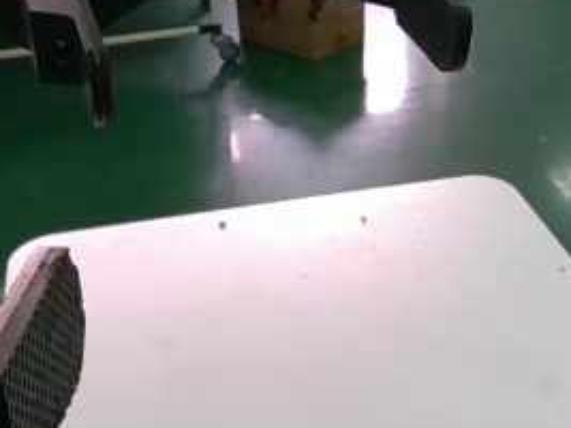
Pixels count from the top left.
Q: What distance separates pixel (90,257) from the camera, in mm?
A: approx. 976 millimetres
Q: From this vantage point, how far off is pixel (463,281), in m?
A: approx. 0.913 metres
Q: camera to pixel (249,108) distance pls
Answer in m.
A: approx. 2.675 metres
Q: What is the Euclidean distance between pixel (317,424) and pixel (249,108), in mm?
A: approx. 1970 millimetres
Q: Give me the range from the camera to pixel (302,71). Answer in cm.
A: approx. 285.9 centimetres
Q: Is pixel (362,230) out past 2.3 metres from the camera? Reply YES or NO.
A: NO
